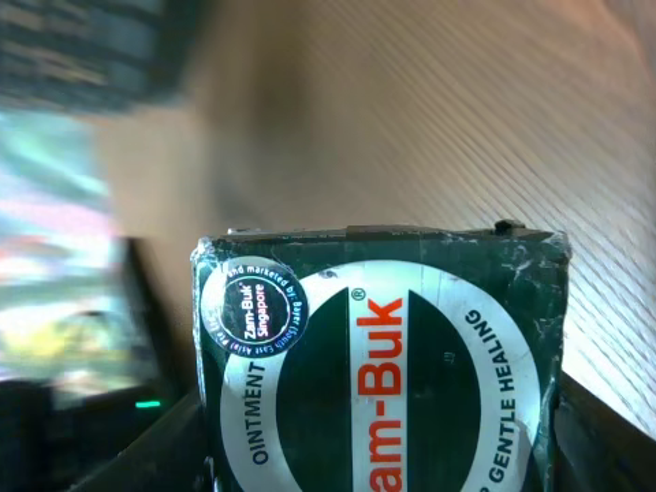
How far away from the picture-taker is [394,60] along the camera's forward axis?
21.2cm

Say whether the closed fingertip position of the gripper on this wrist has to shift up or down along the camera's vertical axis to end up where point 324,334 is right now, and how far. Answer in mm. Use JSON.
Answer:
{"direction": "up", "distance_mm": 20}

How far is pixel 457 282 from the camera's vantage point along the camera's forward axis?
0.229ft

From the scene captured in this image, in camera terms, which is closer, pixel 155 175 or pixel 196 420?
pixel 196 420

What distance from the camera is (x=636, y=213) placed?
0.431 ft

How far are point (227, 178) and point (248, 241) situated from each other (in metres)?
0.296

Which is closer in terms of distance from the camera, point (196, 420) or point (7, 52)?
point (196, 420)

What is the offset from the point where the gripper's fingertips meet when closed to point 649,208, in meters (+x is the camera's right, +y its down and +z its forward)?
(0.092, -0.046, 0.034)

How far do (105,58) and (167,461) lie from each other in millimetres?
358

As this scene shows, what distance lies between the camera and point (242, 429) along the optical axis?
76mm

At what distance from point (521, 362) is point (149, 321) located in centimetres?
45.6

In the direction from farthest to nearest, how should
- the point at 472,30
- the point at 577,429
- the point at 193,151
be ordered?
the point at 193,151 → the point at 472,30 → the point at 577,429

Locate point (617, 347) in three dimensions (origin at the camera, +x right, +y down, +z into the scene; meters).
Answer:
(0.095, 0.034, 0.137)

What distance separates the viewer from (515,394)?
7.1 cm

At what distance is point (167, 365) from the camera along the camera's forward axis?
44.3 cm

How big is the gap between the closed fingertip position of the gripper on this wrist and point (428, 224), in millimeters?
119

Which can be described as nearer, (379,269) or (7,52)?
(379,269)

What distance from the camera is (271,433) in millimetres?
76

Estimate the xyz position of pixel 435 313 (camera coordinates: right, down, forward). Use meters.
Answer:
(0.017, 0.011, 0.071)

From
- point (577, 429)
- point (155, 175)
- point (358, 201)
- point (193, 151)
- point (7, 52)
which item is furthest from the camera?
point (155, 175)

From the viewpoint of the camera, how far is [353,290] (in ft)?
0.233

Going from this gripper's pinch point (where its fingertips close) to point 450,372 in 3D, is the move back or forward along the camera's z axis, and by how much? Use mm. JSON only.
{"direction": "back", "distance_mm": 23}

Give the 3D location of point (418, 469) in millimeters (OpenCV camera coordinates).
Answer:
(16, 38, 75)

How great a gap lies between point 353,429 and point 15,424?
1.197ft

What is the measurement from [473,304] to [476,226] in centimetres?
11.6

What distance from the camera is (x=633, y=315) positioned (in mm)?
133

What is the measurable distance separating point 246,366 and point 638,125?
0.448 feet
